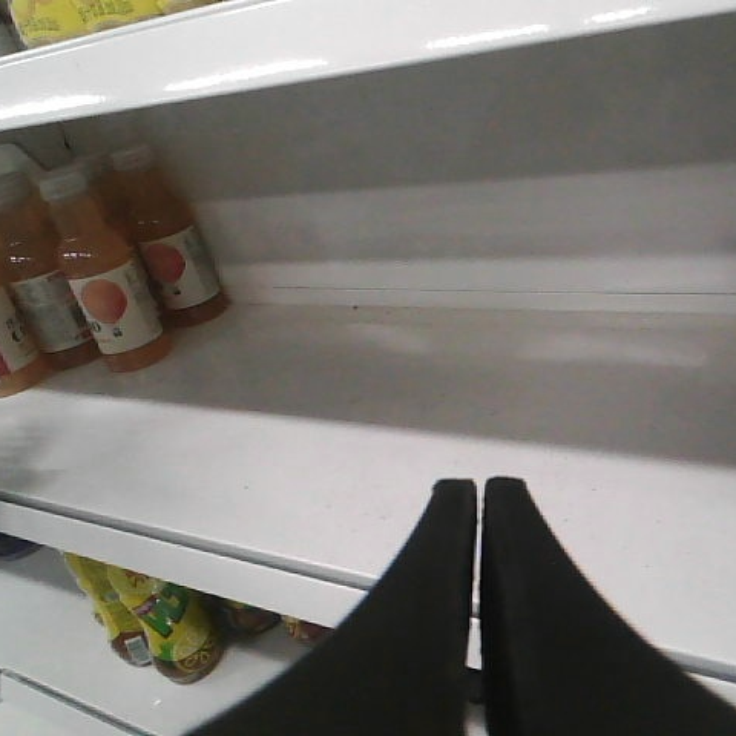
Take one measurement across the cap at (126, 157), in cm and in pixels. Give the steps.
True size ≈ 4.4 cm
Endpoints: (111, 159), (154, 155)
Apparent size = sqrt((154 - 111)^2 + (159 - 155)^2) = 43 px
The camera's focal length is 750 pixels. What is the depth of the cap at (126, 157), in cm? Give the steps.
Distance from the camera = focal length * true size / apparent size = 750 * 4.4 / 43 = 76.7 cm
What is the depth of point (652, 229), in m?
0.613
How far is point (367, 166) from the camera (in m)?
0.716
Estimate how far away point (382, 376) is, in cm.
65.4
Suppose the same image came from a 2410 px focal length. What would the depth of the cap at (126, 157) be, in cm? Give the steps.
Distance from the camera = focal length * true size / apparent size = 2410 * 4.4 / 43 = 246.6 cm
